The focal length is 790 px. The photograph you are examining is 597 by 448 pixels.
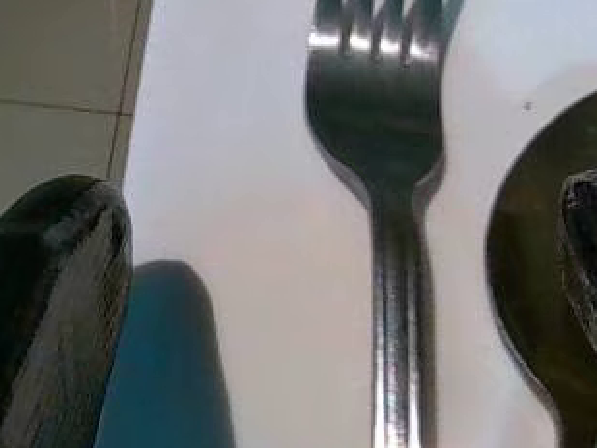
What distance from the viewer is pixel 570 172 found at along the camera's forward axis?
13.4cm

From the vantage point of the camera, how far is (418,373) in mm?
111

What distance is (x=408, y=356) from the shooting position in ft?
0.363

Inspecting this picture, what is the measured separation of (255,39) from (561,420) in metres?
0.079

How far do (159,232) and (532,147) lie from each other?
2.53 inches

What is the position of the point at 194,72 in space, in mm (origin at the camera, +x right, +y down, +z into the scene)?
(-18, -27, 135)

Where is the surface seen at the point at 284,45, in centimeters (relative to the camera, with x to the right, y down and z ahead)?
(-0.2, -3.3, 14.0)

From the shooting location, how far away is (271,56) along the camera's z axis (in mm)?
138

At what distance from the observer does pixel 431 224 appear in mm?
125

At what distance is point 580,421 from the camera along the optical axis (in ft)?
0.364

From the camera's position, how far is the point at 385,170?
0.125 meters

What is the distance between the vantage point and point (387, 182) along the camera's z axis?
12.4 cm

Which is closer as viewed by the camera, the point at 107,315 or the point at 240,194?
the point at 107,315

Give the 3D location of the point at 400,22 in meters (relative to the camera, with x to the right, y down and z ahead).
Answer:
(0.019, -0.037, 0.140)

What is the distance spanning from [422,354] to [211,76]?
0.194 feet

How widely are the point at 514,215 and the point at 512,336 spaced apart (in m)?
0.020

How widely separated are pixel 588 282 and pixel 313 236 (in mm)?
42

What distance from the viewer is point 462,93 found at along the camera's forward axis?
13.9cm

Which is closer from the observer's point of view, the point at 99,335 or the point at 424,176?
the point at 99,335

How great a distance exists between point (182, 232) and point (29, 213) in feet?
0.128
